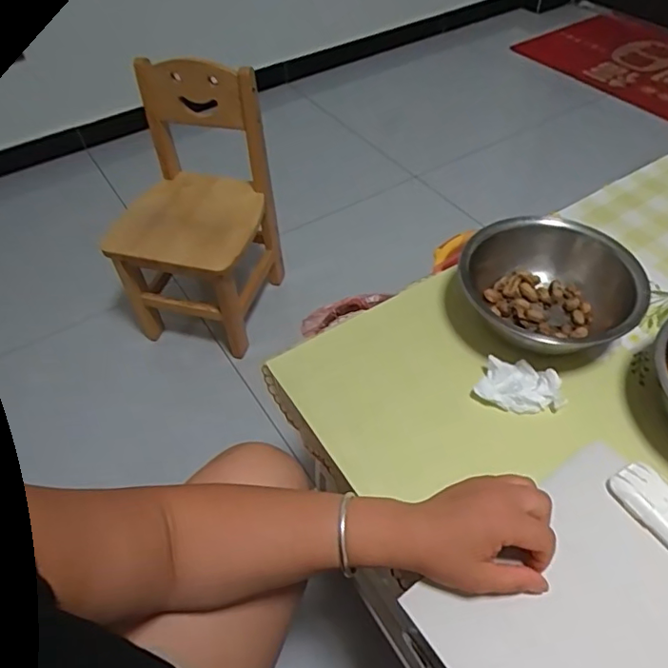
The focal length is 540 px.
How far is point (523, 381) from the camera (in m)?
0.543
